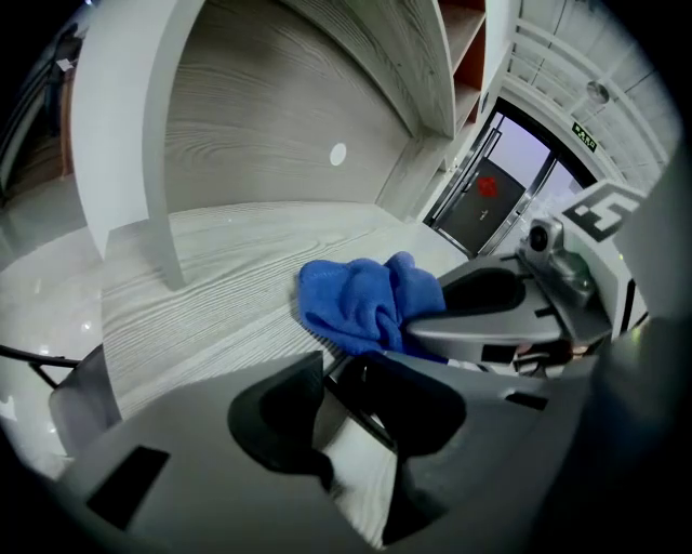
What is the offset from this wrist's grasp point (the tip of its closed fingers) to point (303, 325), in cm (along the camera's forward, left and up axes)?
(1.0, 4.1, 1.5)

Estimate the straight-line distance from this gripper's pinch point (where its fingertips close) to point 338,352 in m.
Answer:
0.015

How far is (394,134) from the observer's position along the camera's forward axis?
0.370m

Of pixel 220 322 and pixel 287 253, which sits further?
pixel 287 253

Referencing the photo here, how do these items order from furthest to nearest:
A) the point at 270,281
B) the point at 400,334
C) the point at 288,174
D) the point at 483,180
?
the point at 483,180, the point at 288,174, the point at 270,281, the point at 400,334

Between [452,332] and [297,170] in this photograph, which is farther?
[297,170]

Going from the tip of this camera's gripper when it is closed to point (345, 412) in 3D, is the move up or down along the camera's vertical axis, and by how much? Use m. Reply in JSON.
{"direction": "down", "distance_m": 0.038}

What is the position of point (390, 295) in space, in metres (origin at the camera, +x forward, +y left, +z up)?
(0.106, -0.029, -0.013)

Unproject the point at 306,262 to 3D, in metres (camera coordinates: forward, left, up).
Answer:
(0.177, 0.045, 0.015)

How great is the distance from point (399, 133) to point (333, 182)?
10.97 inches

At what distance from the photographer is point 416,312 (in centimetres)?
10.5

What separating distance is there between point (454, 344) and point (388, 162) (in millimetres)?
567

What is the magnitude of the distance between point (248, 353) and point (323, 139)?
0.340m

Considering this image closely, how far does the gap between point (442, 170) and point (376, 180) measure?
1.246 ft

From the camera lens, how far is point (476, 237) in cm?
212.1

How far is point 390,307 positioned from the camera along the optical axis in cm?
10.4

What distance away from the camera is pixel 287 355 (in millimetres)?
98

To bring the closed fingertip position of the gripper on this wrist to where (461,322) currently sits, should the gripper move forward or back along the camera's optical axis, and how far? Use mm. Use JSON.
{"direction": "back", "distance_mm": 26}

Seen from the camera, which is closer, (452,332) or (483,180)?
(452,332)

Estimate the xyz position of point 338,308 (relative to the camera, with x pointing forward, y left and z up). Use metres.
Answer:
(0.115, 0.006, -0.024)

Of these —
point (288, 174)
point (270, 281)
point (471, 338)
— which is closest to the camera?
point (471, 338)

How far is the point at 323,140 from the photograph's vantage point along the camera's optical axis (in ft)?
0.812

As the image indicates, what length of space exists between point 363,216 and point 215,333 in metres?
0.388

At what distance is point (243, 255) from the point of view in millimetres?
145

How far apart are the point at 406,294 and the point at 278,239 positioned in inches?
6.20

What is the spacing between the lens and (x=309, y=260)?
182 millimetres

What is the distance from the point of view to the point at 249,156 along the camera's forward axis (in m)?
0.174
